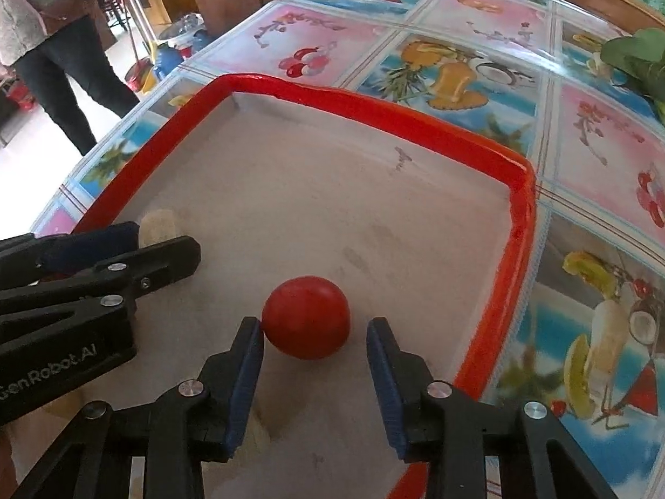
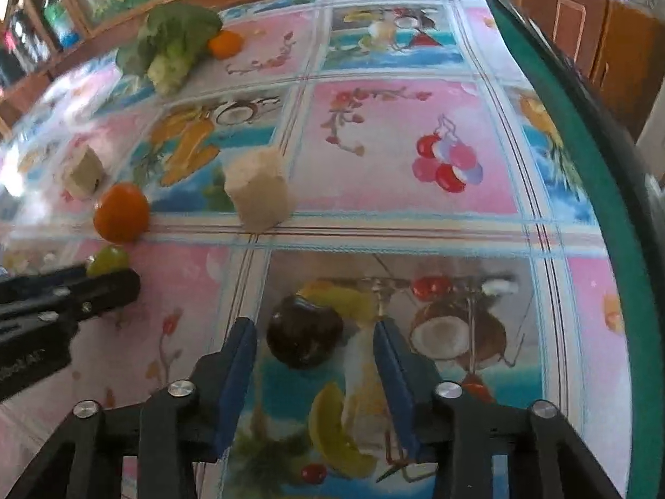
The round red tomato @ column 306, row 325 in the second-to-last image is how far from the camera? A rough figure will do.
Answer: 11 cm
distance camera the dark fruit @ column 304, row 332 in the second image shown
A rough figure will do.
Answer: 11 cm
